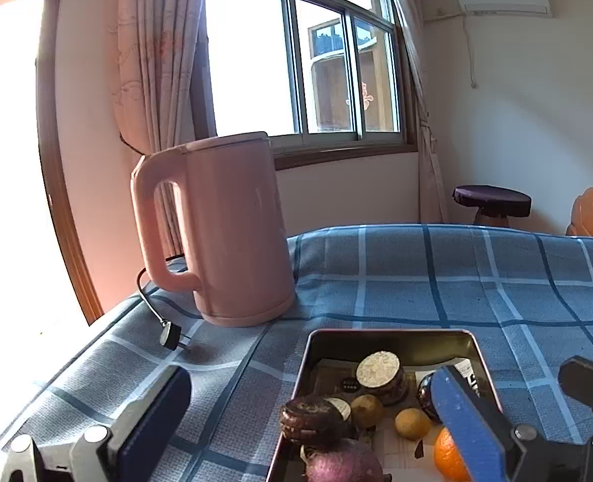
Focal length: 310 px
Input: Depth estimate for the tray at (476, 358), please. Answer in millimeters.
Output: Its depth is about 210 mm.
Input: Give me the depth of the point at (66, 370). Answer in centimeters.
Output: The point at (66, 370) sits about 25 cm away.
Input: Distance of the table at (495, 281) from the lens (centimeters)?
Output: The camera is 38 cm from the table at (495, 281).
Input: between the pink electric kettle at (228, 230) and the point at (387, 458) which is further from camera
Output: The pink electric kettle at (228, 230) is more distant.
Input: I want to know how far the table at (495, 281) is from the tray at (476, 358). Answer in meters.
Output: About 0.23 m.
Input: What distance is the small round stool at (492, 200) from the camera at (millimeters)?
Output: I'd estimate 1738 mm.
